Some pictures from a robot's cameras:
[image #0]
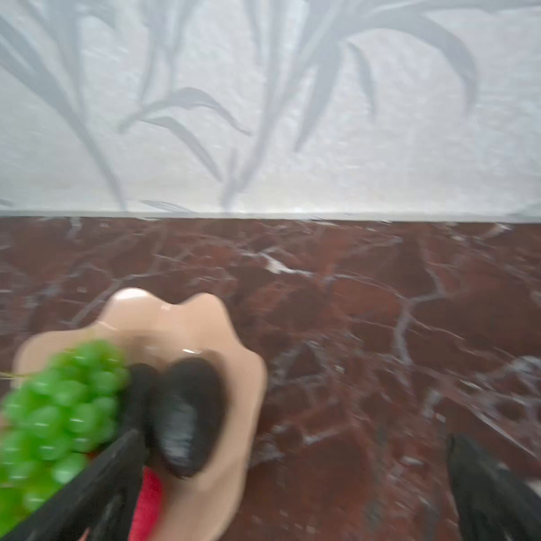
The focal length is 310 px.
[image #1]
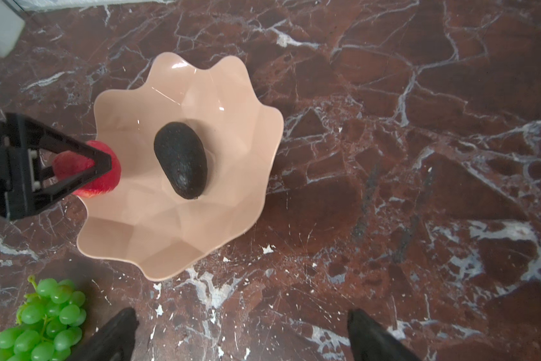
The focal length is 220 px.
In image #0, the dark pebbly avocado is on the left.
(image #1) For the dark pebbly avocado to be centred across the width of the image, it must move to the right.
